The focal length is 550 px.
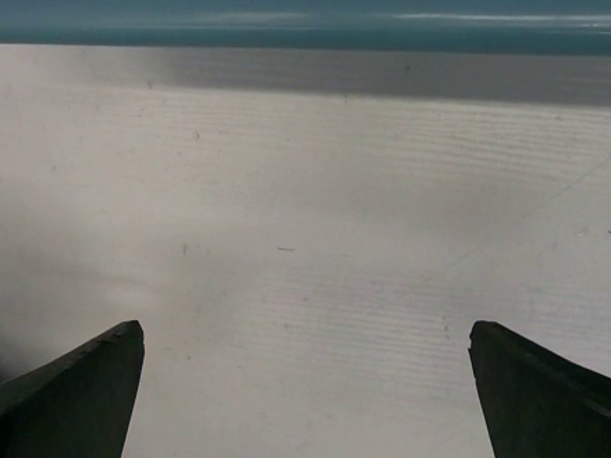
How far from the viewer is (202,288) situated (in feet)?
1.050

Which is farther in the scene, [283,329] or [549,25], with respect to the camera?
[283,329]

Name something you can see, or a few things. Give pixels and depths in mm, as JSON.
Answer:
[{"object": "tray wall", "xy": [347, 17], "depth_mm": 192}]

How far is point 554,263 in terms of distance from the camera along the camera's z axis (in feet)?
0.862

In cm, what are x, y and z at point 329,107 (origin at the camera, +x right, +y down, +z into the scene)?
(1.2, -6.3, 28.8)

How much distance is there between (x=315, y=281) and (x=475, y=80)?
0.430 feet

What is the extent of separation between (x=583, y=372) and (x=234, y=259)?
231 mm

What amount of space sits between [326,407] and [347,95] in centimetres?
17.1

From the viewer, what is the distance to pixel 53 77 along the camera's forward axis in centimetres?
33.5

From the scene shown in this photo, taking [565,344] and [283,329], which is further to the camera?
[283,329]

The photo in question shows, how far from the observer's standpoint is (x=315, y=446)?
31.0 cm

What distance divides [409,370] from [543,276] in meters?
0.084

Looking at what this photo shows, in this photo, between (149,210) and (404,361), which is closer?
(404,361)

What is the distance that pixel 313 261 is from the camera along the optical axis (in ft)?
0.979

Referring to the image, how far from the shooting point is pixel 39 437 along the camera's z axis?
92 mm

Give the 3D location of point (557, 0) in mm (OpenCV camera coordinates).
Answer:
(80, -73, 174)

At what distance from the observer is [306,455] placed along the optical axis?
1.024 ft

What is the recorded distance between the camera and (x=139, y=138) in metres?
0.322
